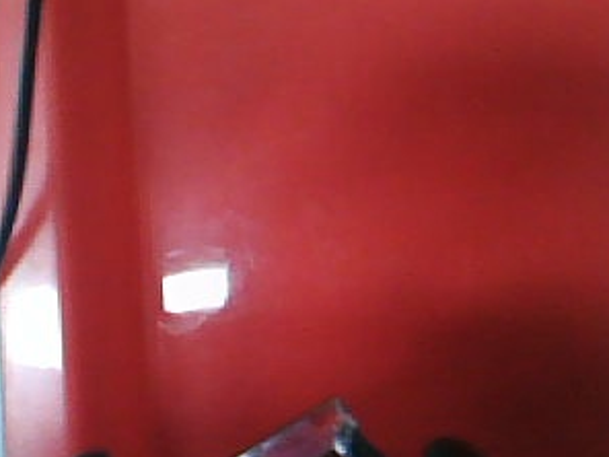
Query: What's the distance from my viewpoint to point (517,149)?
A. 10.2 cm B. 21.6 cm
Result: B
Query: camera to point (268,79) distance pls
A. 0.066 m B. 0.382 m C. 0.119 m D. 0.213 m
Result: D
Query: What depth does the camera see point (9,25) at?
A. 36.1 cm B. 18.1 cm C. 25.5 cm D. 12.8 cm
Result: B
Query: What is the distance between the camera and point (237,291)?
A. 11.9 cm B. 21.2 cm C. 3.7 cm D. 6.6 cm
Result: B
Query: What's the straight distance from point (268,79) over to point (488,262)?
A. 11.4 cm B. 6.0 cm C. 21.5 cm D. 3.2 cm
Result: B
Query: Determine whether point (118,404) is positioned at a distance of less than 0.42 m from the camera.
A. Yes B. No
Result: A
